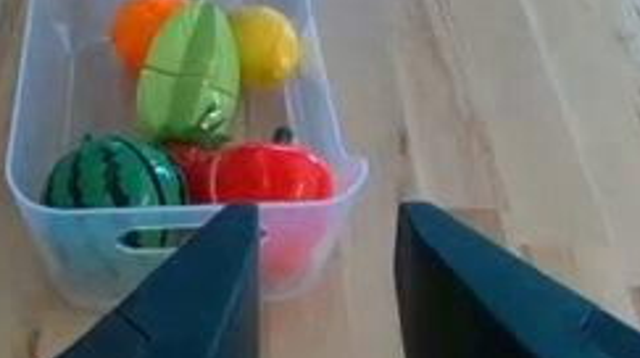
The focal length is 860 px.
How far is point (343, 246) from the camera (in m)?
0.400
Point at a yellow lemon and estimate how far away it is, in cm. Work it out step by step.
Position in the image: (269, 46)
Edge pixels: (259, 6), (274, 83)
Apparent span = √((274 - 259)² + (83 - 6)²) = 78 px
Physical span ≈ 3.9 cm
Depth = focal length · physical span / apparent span = 860 · 3.9 / 78 = 43.0 cm
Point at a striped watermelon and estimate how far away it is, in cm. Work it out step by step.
Position in the image: (117, 172)
Edge pixels: (53, 171), (175, 171)
Apparent span = 175 - 53 = 122 px
Physical span ≈ 5.0 cm
Depth = focal length · physical span / apparent span = 860 · 5.0 / 122 = 35.2 cm
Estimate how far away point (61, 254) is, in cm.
33.0
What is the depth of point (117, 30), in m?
0.441
